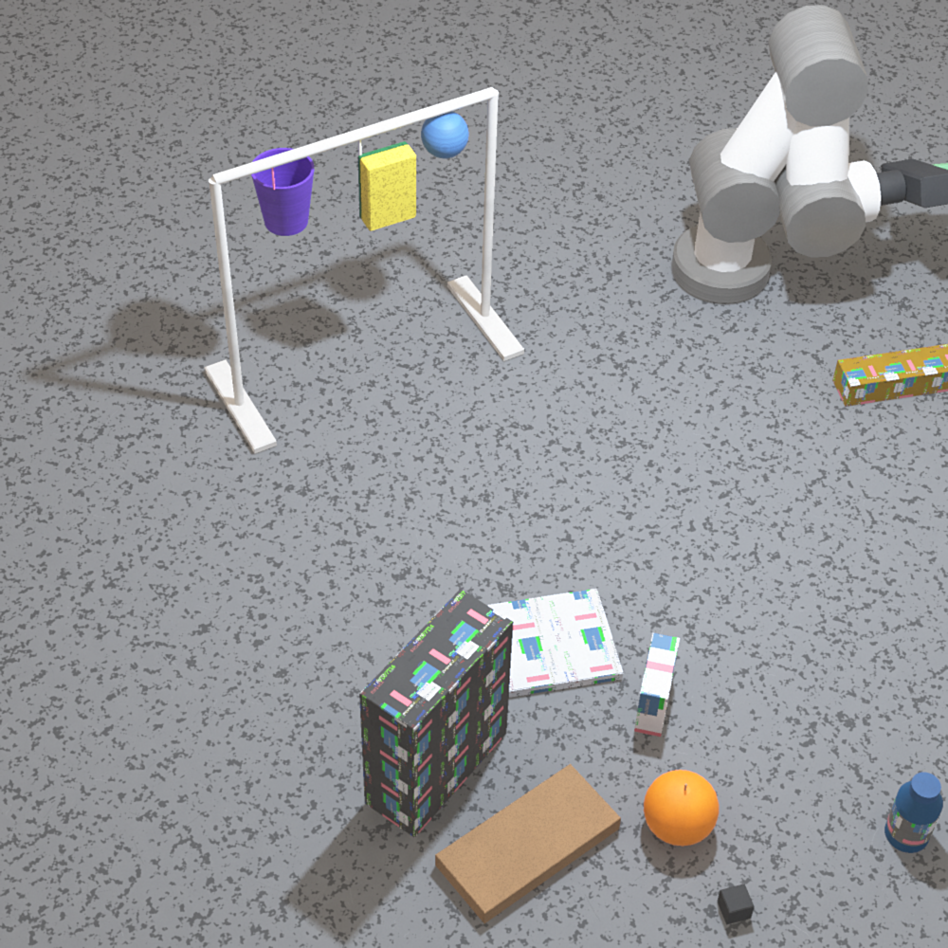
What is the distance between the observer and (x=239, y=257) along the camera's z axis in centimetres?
246.9

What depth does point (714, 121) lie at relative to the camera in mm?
2689

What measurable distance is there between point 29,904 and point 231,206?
1093mm

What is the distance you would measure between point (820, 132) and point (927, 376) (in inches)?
13.52

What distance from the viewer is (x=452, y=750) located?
184.8 centimetres

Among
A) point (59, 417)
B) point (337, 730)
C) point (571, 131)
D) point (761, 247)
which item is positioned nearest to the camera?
point (337, 730)

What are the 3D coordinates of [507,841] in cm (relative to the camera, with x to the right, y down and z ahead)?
(3.5, 38.1, 185.6)

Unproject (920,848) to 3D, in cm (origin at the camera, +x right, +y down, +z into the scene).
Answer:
(47.0, 39.4, 188.1)

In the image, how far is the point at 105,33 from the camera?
2802 millimetres

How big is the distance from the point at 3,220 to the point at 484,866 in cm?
121.6

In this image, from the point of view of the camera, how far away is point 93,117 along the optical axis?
2665 mm

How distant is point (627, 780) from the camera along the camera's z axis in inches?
76.13

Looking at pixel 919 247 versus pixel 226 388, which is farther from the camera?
pixel 919 247

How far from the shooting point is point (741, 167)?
2.294m

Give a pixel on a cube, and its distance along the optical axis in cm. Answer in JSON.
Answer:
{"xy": [735, 903], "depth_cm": 181.0}

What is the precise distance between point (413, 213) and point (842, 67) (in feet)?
1.790

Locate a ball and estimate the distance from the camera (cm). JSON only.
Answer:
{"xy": [445, 135], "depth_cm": 209.4}

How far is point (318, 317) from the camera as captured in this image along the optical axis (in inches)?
94.29

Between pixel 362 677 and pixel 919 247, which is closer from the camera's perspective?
pixel 362 677
